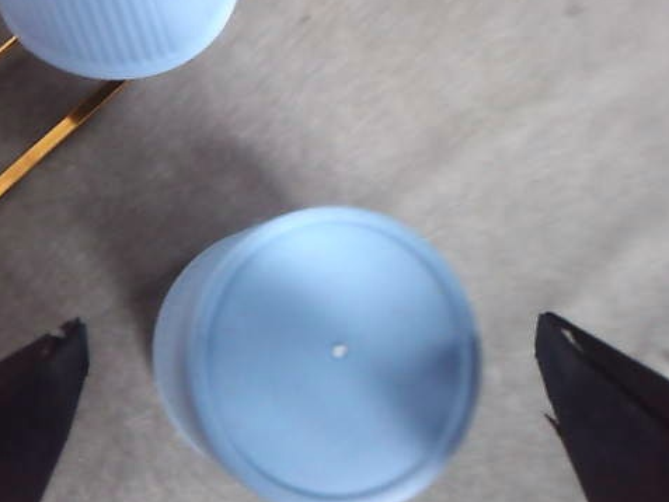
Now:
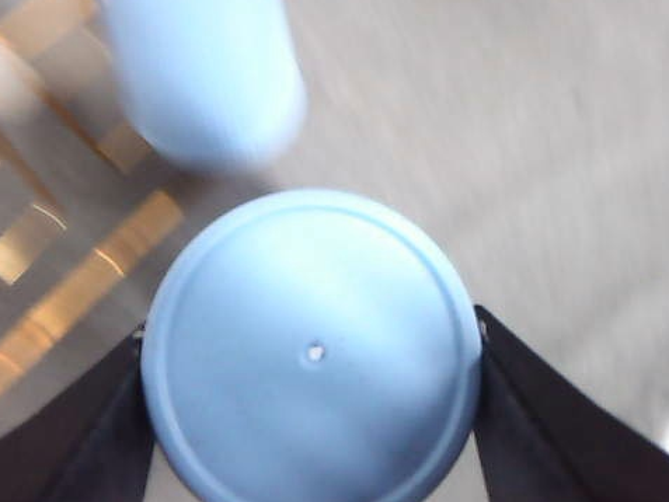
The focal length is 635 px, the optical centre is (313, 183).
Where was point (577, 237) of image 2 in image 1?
[570, 171]
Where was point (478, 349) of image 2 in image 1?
on the gripper
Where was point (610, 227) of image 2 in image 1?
[608, 159]
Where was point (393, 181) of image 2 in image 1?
[354, 103]
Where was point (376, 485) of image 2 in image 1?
moved
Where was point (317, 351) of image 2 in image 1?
moved
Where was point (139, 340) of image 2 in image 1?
on the gripper
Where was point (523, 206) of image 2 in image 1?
[510, 134]
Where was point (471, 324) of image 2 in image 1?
moved
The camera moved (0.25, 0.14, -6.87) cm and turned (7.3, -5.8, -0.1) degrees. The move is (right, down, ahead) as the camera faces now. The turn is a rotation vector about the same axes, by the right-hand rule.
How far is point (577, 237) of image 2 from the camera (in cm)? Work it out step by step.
In image 1: (570, 171)
Lens distortion: small
With the camera's turn undone = (570, 171) rotated by (-7.3, 5.8, 0.1) degrees = (650, 254)
Shift in x = 650 - 577 = 73 px
Pixels from centre = 650 - 313 = 337 px
Depth = (focal length × move right - pixels from centre × move ahead) / shift = (635 × 0.25 - 337 × (-6.87)) / 73 = (158.75 - (-2315.19)) / 73 = 2473.94 / 73 = 33.9 cm
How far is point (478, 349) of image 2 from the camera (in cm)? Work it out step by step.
In image 1: it moves with the camera, so can't triangulate
Depth by eye ≈ 10.4 cm
